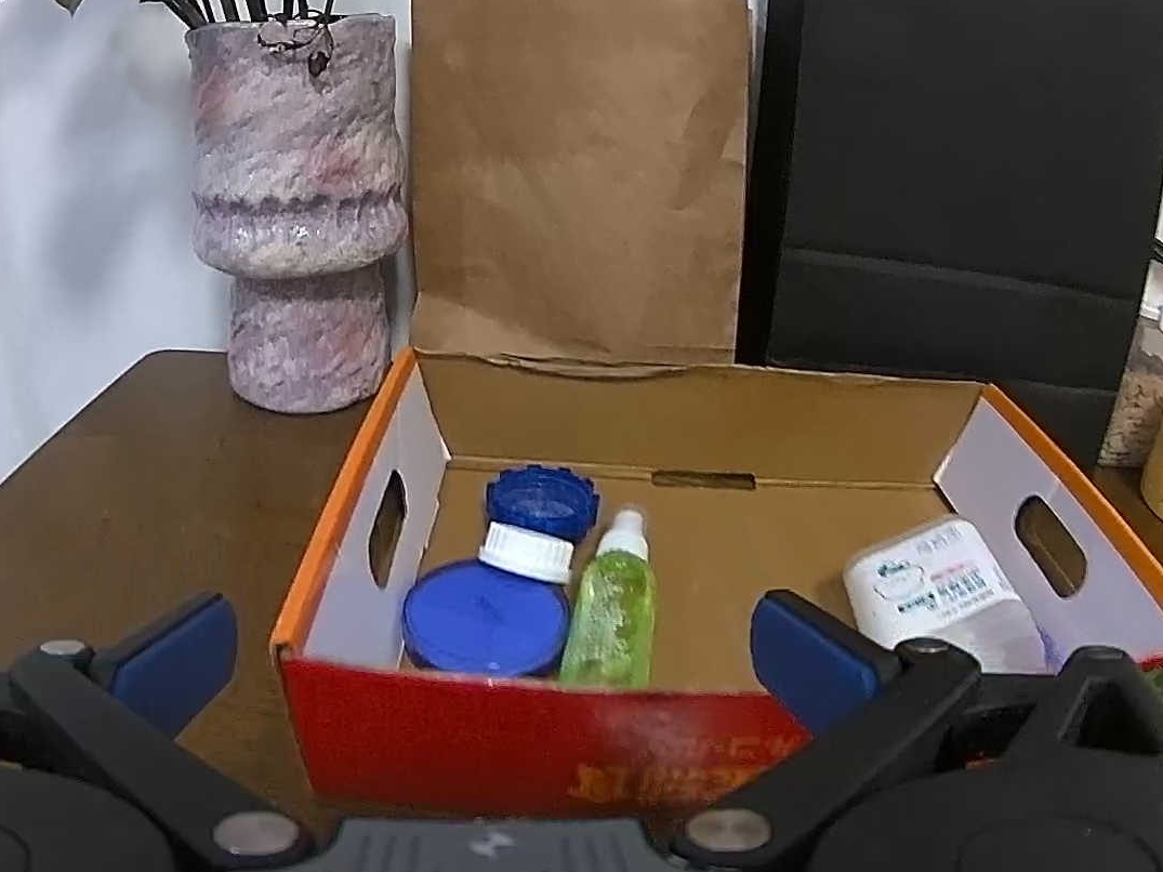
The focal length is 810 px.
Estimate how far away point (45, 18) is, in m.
0.52
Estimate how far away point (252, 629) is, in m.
0.33
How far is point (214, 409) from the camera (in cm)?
50.7
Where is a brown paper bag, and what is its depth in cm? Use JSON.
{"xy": [577, 173], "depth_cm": 46.2}
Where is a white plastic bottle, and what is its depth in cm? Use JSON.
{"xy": [937, 586], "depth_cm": 27.3}
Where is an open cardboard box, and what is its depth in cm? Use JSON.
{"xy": [555, 732], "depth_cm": 21.9}
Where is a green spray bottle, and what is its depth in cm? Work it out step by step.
Position in the image: (611, 611)
Edges: (577, 595), (655, 601)
Size in the image = sqrt((655 - 577)^2 + (601 - 595)^2) = 78 px
Physical size ≈ 3.1 cm
Distance from the camera = focal length * physical size / size in the image = 810 * 3.1 / 78 = 32.2 cm
